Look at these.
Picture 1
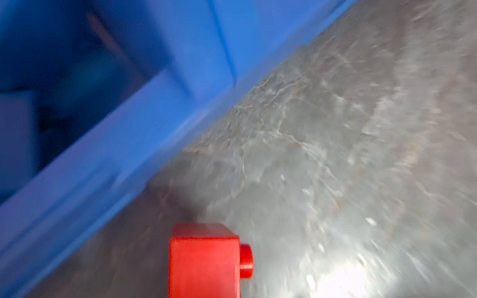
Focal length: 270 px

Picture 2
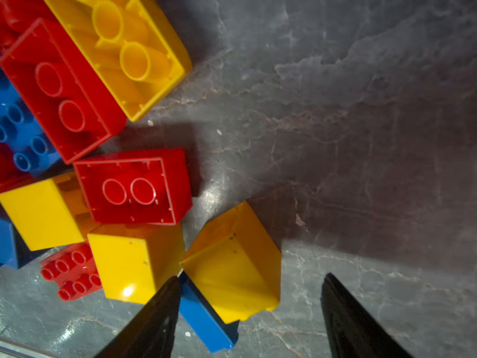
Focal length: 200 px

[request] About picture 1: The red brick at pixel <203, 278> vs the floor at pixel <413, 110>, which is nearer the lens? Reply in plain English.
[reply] That's the red brick.
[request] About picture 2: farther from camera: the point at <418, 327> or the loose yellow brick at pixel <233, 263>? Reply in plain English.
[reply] That would be the point at <418, 327>.
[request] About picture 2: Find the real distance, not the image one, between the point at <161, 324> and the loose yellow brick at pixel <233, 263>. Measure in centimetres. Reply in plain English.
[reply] Looks like 3.3 cm.
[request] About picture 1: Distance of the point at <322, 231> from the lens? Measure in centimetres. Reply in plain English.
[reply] I'd say 12.8 cm.
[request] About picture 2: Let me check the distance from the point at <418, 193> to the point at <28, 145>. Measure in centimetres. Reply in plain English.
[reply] About 19.6 cm apart.
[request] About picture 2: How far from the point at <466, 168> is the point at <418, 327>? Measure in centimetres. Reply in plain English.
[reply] Estimated: 9.2 cm.
